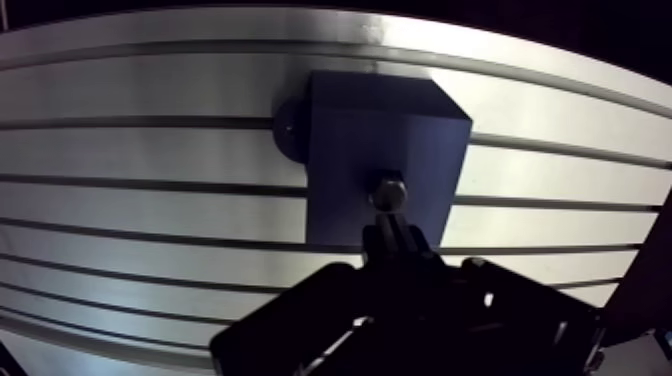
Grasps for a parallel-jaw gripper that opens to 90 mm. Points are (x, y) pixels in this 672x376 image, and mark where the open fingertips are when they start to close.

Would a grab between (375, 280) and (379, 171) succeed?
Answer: No

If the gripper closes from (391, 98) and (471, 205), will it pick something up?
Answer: No

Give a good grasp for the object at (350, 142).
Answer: [[381, 215], [390, 67]]

